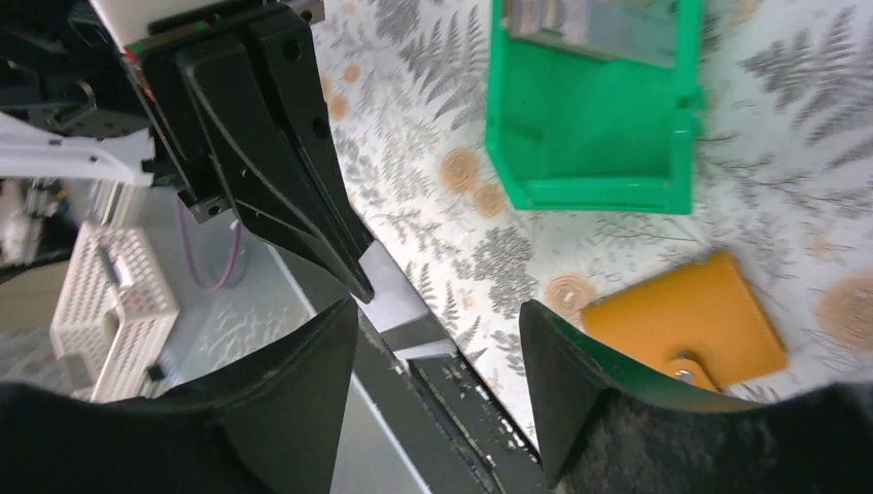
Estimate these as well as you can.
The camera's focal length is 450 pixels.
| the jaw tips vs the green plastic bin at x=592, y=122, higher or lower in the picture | Lower. |
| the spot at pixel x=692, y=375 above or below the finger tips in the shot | Below. |
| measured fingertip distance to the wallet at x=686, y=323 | 8.3 in. |
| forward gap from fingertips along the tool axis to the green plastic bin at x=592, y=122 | 7.9 in. |
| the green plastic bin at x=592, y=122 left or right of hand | Right. |
